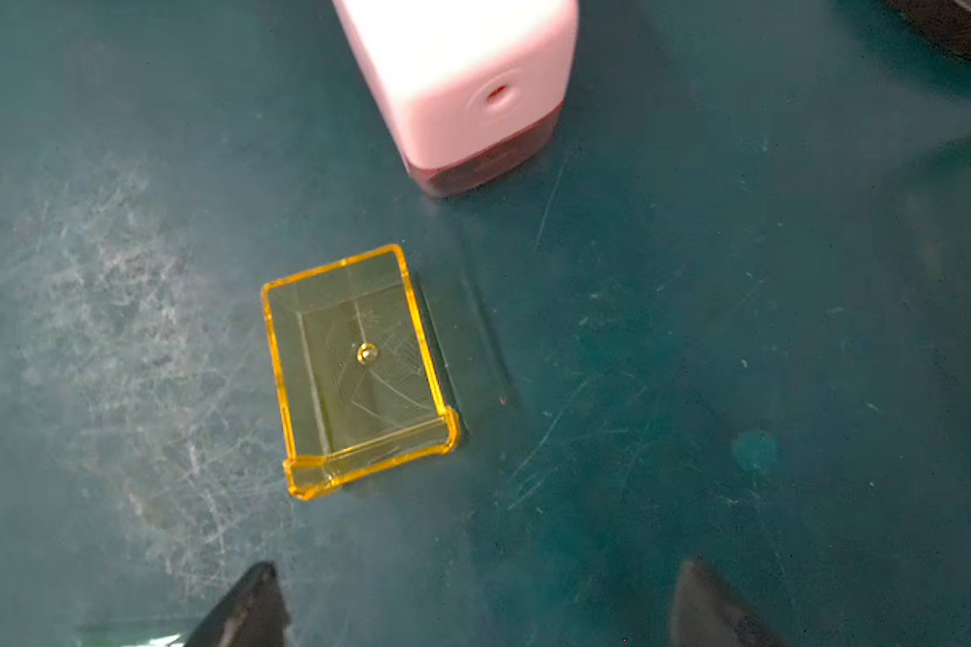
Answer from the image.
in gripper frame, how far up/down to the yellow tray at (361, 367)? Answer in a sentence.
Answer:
It's 0.034m down.
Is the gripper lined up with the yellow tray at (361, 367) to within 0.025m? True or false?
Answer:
False
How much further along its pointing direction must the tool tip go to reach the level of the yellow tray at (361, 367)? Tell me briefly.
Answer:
0.104m or so.
